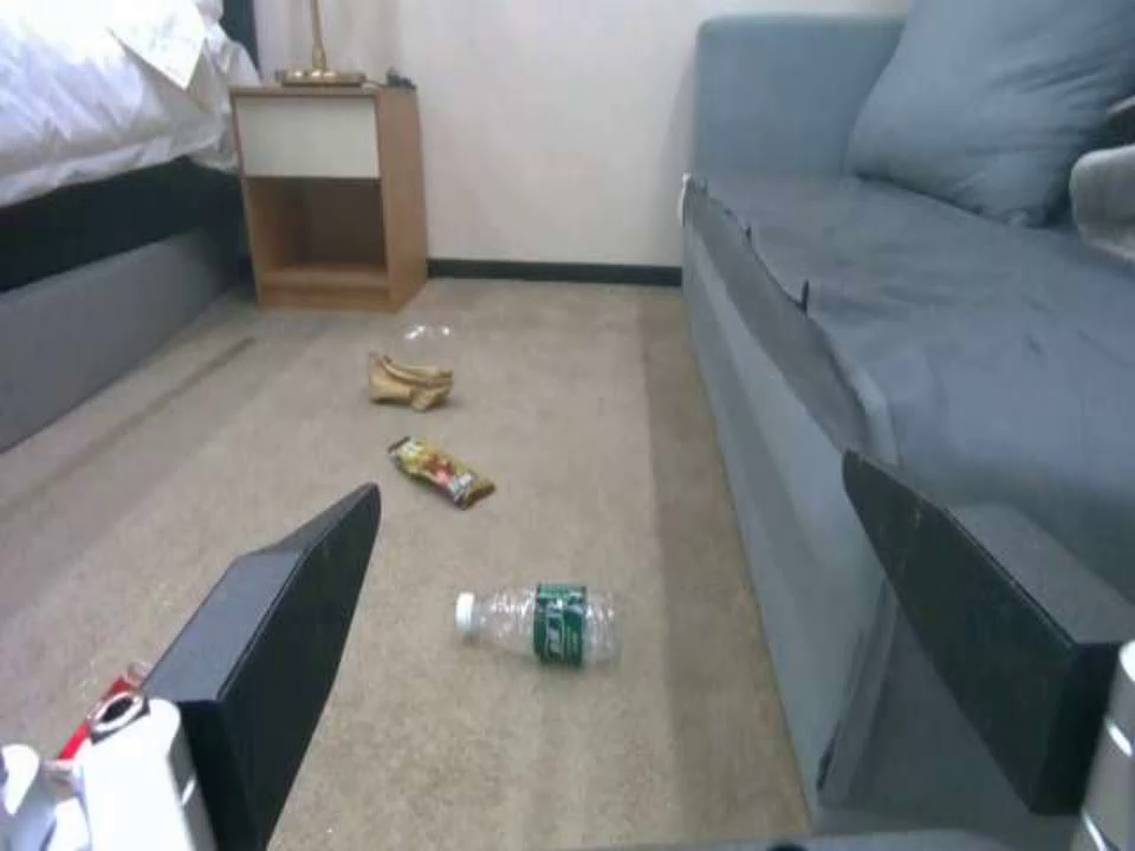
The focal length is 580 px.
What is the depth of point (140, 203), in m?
1.295
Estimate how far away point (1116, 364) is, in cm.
42.4
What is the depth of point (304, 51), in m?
1.729
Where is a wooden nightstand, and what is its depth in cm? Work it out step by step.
Position in the image: (329, 155)
Opposite edges: (244, 203), (422, 192)
Span in the image = √((422 − 244)² + (203 − 192)²) = 178 px
Actual span ≈ 48.1 cm
Depth = focal length × actual span / span in the image = 580 × 48.1 / 178 = 156.7 cm
